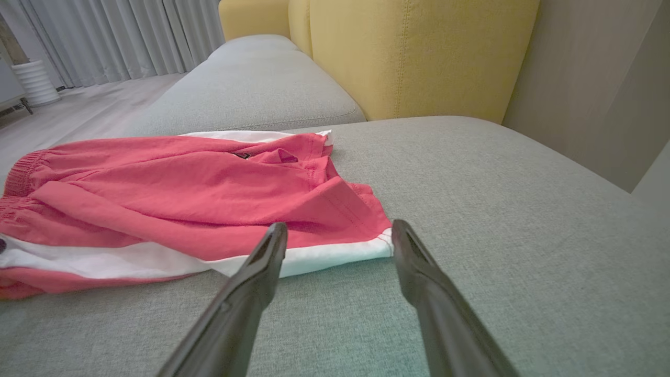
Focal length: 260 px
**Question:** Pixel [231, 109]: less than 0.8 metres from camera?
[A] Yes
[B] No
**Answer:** [A]

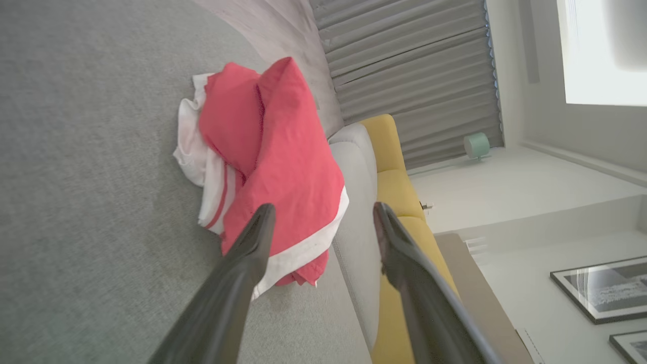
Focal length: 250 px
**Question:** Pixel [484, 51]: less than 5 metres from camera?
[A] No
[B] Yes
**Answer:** [B]

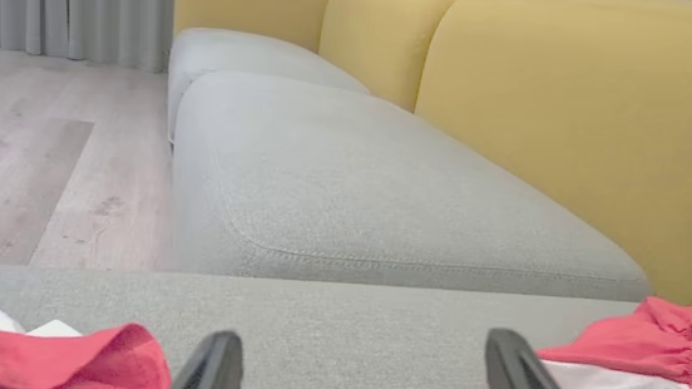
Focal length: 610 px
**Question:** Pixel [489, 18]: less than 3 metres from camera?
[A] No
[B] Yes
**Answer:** [B]

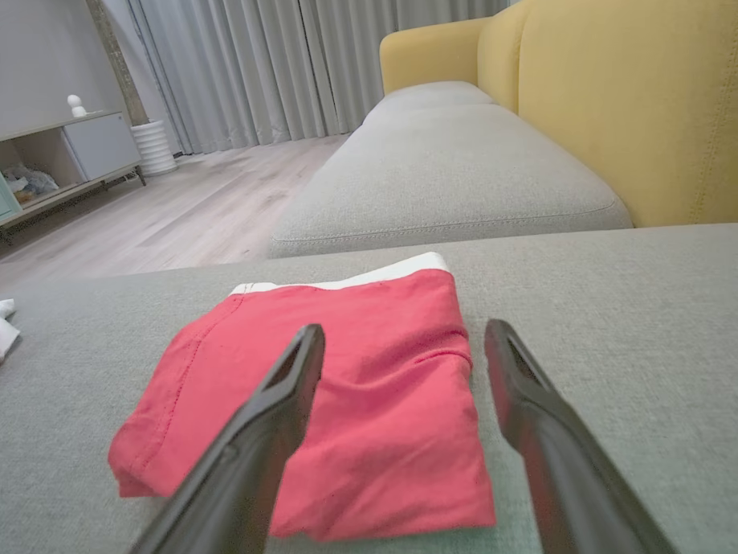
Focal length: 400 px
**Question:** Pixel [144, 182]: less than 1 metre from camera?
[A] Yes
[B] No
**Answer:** [B]

